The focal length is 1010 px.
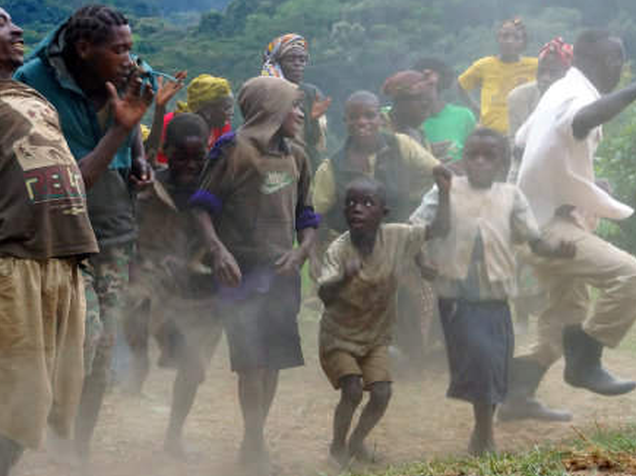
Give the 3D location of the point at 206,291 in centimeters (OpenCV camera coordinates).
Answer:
(-61, 29, 558)

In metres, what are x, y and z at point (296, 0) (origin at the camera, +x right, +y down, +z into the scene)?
(-0.81, -8.81, 37.47)

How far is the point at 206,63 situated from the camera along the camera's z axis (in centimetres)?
3284

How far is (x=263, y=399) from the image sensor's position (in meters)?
5.24

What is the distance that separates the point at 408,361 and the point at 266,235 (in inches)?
90.8

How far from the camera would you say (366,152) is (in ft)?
21.4

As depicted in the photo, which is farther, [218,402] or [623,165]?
[623,165]

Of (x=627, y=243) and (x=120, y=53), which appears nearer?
(x=120, y=53)

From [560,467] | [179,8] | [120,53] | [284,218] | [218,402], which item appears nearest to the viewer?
[560,467]

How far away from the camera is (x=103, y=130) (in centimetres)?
460

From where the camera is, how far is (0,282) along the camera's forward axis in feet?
11.8

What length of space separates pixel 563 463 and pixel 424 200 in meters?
2.15

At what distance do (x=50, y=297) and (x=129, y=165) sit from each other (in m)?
1.12

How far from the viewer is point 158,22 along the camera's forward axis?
137ft

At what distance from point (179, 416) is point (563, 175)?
2.55 metres

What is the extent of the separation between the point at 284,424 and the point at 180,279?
1.11 metres

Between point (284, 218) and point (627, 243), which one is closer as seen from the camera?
point (284, 218)

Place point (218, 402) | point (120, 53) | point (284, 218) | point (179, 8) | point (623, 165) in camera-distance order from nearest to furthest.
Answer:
point (120, 53)
point (284, 218)
point (218, 402)
point (623, 165)
point (179, 8)

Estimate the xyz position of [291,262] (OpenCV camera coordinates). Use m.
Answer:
(-0.13, 0.12, 5.11)

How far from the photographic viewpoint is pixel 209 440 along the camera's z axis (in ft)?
18.8

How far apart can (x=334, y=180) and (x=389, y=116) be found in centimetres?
110

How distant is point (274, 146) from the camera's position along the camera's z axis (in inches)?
207

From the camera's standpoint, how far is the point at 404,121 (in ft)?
23.8
